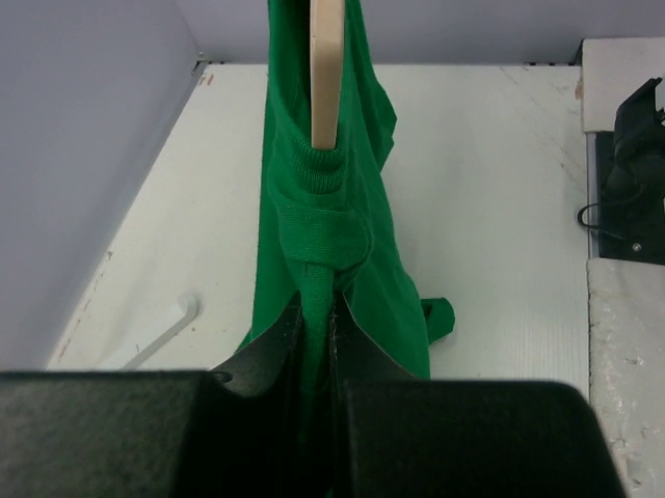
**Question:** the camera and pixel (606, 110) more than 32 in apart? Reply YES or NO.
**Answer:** NO

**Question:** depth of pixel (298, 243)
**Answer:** Around 0.122 m

